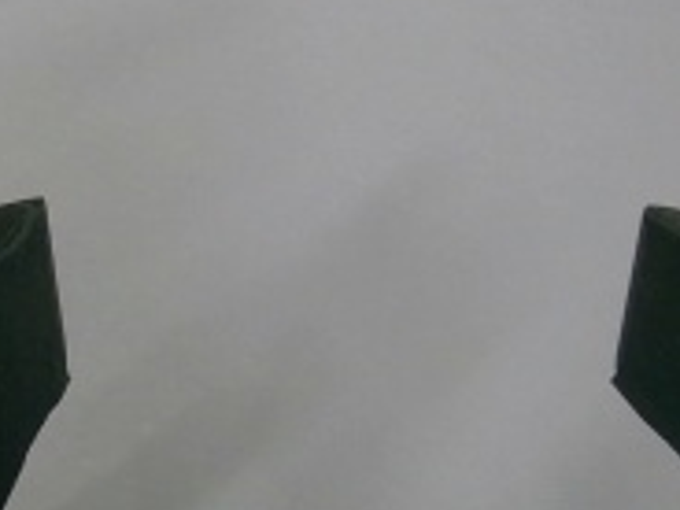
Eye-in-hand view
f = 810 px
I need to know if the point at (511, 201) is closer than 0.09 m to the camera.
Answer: nope
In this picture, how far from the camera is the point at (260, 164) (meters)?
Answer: 0.174 m
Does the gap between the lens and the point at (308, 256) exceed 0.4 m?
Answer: nope
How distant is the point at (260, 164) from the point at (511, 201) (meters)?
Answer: 0.056 m
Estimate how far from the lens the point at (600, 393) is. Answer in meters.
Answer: 0.165 m
